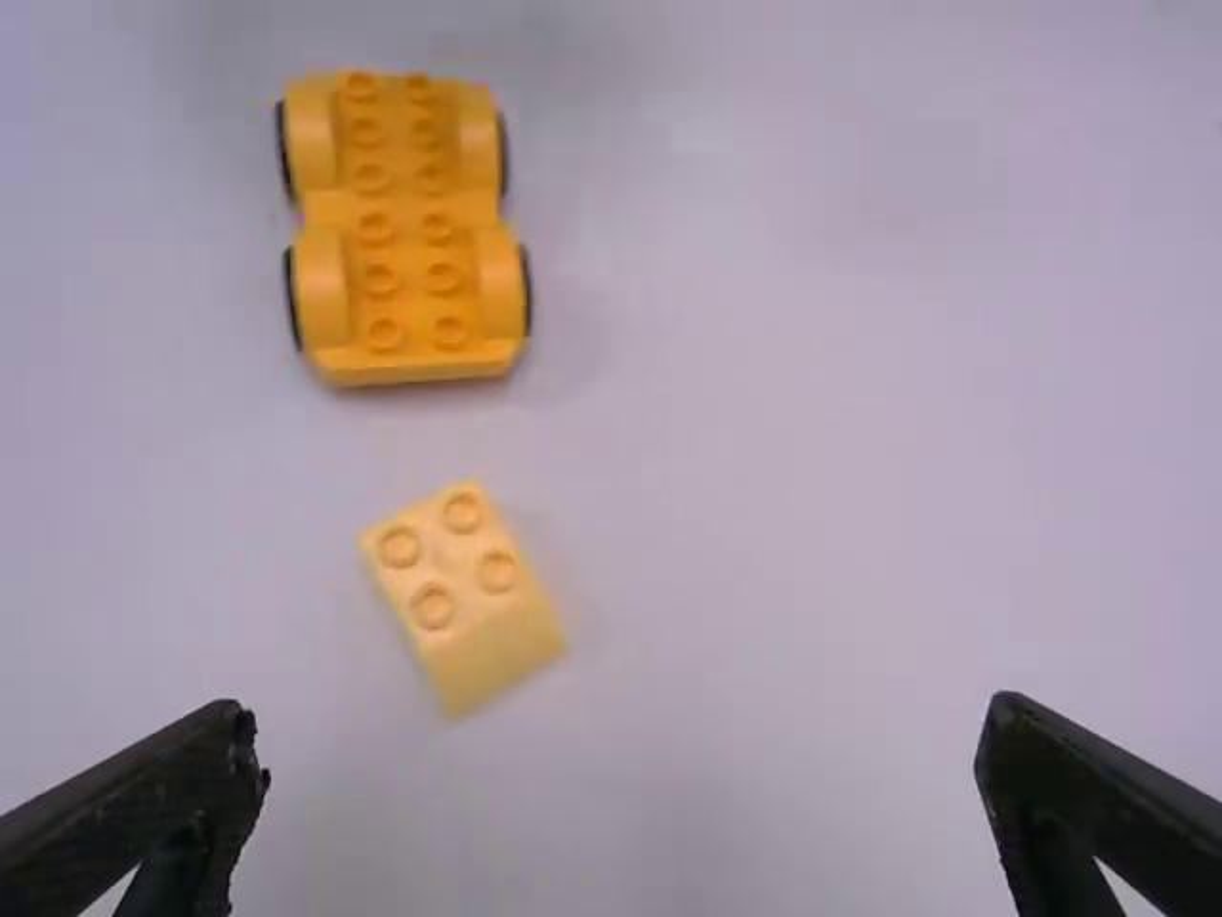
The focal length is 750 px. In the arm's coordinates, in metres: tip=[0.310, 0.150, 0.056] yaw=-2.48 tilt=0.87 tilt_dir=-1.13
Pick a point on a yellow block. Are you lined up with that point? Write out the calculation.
Yellow block: at (468, 600)
Going straight down, the gripper lands at: (523, 757)
Error right in the picture ≈ -0.016 m
Error up in the picture ≈ 0.033 m
Picture right, in the arm's axes = (cos(yaw), sin(yaw)) = (cos(-2.48), sin(-2.48)) = (-0.789, -0.614)
Picture up, in the arm's axes = (-sin(yaw), cos(yaw)) = (0.614, -0.789)
Move = error right × picture right + error up × picture up = -0.016 × (-0.789, -0.614) + 0.033 × (0.614, -0.789) = (0.033, -0.016) m
Goal = tip + move = (0.310, 0.150) + (0.033, -0.016) = (0.343, 0.134) m
Length of the move = √(0.033² + (-0.016)²) = 0.037 m
Lined up (within 0.02 m)? 0.037 ≥ 0.02, so no
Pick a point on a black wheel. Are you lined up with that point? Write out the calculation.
Black wheel: at (287, 262)
Going straight down, the gripper lands at: (523, 757)
Error right in the picture ≈ -0.065 m
Error up in the picture ≈ 0.112 m
Picture right, in the arm's axes = (cos(yaw), sin(yaw)) = (cos(-2.48), sin(-2.48)) = (-0.789, -0.614)
Picture up, in the arm's axes = (-sin(yaw), cos(yaw)) = (0.614, -0.789)
Move = error right × picture right + error up × picture up = -0.065 × (-0.789, -0.614) + 0.112 × (0.614, -0.789) = (0.120, -0.048) m
Goal = tip + move = (0.310, 0.150) + (0.120, -0.048) = (0.430, 0.102) m
Length of the move = √(0.120² + (-0.048)²) = 0.129 m
Lined up (within 0.02 m)? 0.129 ≥ 0.02, so no
